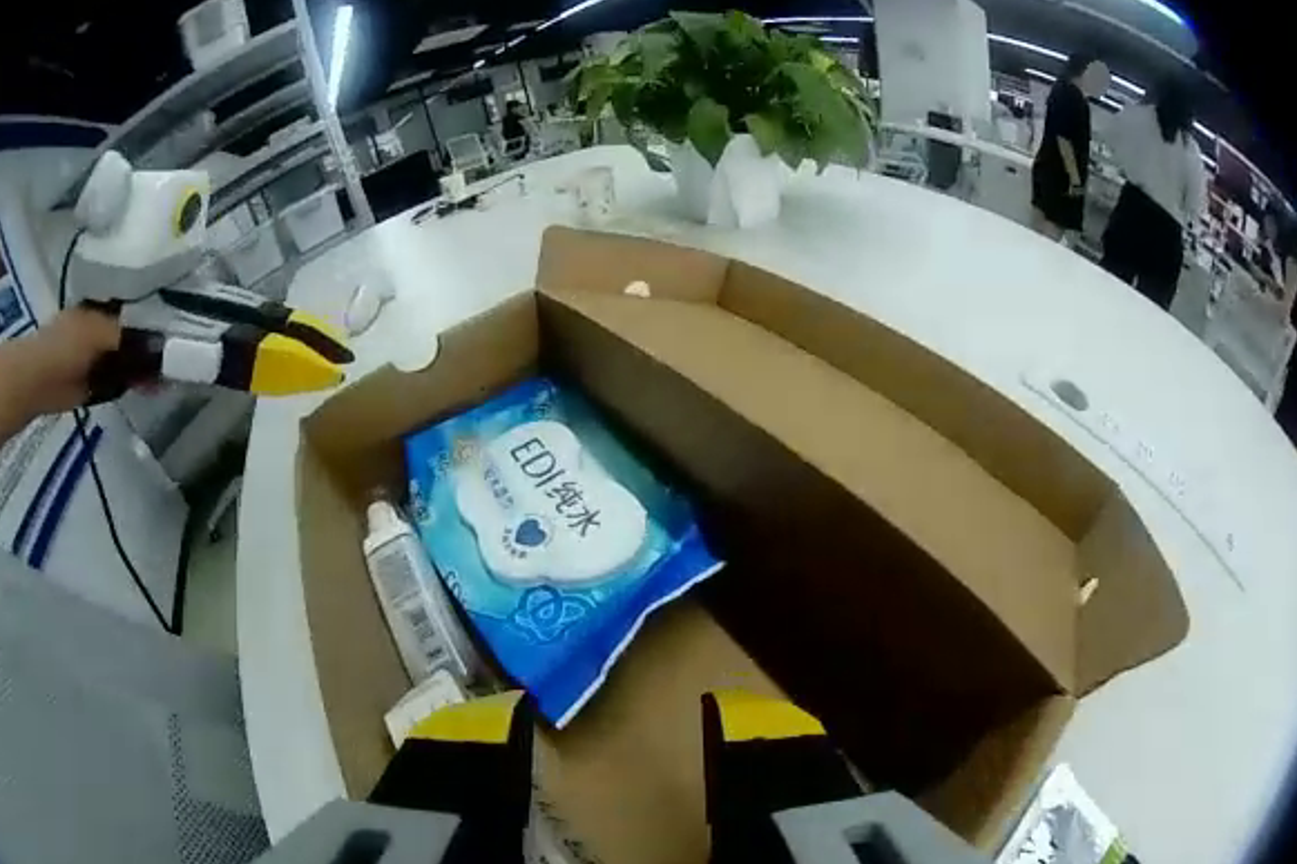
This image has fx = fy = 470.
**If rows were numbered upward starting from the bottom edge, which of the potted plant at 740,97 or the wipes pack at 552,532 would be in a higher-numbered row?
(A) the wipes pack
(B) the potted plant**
B

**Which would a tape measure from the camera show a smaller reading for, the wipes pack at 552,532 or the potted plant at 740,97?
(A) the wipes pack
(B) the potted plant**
A

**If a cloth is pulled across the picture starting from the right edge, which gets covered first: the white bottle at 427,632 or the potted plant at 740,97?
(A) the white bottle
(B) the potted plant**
B

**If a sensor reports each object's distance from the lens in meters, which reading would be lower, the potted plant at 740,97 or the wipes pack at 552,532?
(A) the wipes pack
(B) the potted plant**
A

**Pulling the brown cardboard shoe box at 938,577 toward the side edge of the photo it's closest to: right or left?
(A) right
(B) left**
A

